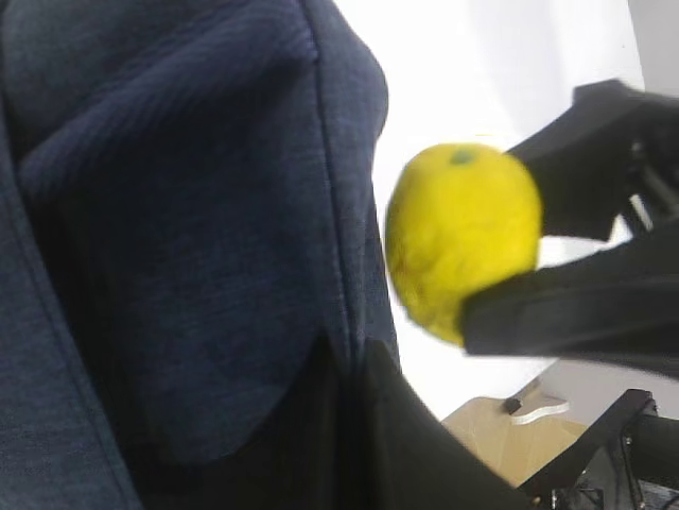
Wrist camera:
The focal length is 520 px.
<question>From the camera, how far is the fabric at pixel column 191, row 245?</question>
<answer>Around 0.108 m</answer>
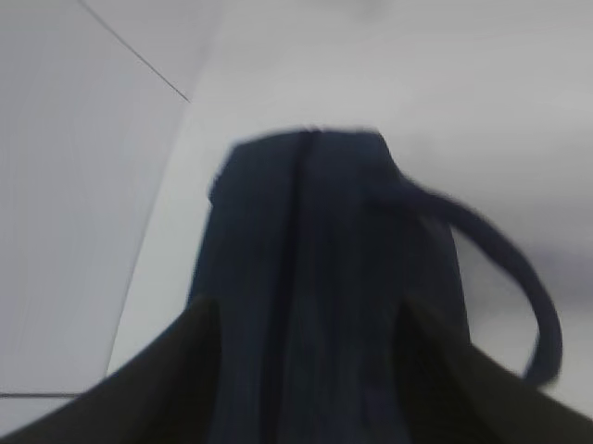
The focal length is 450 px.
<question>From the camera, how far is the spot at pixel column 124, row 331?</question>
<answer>Around 0.502 m</answer>
